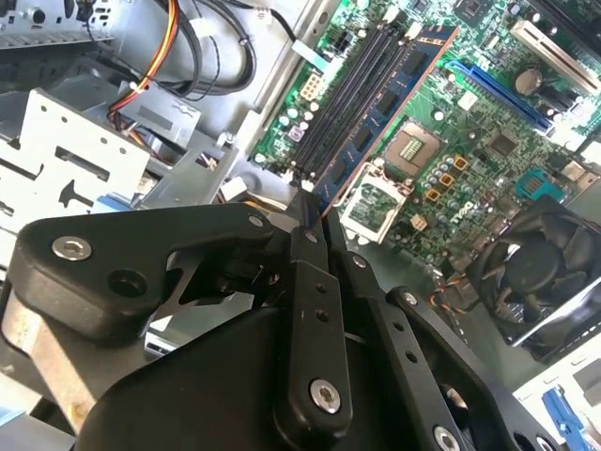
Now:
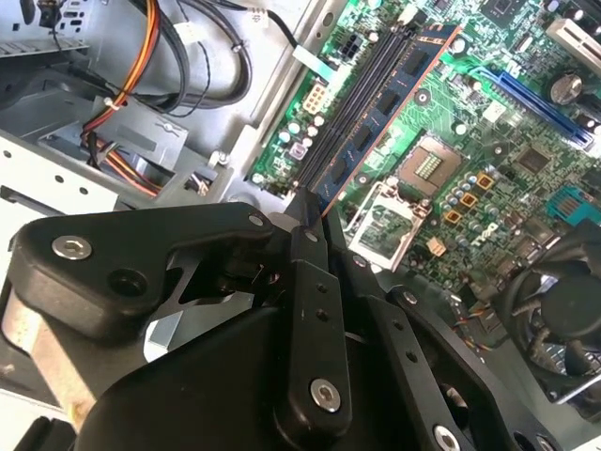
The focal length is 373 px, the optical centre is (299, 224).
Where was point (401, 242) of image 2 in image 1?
[387, 218]
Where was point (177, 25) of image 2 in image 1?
[192, 21]
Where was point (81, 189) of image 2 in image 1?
[121, 149]
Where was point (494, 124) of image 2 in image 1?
[468, 112]
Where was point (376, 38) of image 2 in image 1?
[364, 35]
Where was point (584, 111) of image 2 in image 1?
[545, 101]
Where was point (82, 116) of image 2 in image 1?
[108, 98]
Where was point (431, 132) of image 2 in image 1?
[413, 118]
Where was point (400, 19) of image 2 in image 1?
[384, 18]
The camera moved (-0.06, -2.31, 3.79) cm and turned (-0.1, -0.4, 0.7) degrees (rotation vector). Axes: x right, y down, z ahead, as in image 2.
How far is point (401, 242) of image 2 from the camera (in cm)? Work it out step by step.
Match in image 1: (387, 218)
Lens distortion: small
Corrected for the turn = (387, 218) rotated by (0.1, 0.4, -0.7) degrees = (390, 216)
Parallax in y = 216 - 242 = -26 px
Pixels from centre = 216 - 224 = -8 px
Depth = (focal length * move down - pixels from centre * move ahead) / parallax = (373 * (-2.31) - (-8) * 3.79) / (-26) = (-861.63 - (-30.32)) / (-26) = -831.31 / (-26) = 32.0 cm
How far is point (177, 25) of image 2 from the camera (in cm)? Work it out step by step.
Match in image 1: (192, 21)
Lens distortion: small
Corrected for the turn = (192, 21) rotated by (0.1, 0.4, -0.7) degrees = (192, 22)
Parallax in x = 192 - 177 = 15 px
Pixels from centre = 192 - 299 = -107 px
Depth = (focal length * move right - pixels from centre * move ahead) / parallax = (373 * (-0.06) - (-107) * 3.79) / 15 = (-22.38 - (-405.53)) / 15 = 383.15 / 15 = 25.5 cm
